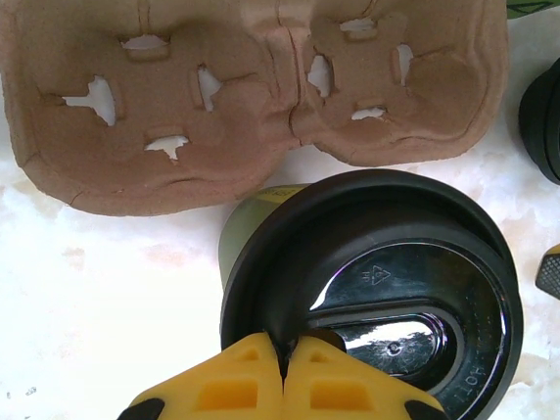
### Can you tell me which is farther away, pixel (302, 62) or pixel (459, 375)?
pixel (302, 62)

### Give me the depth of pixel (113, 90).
17.7 cm

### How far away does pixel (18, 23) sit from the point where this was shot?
12.9 cm

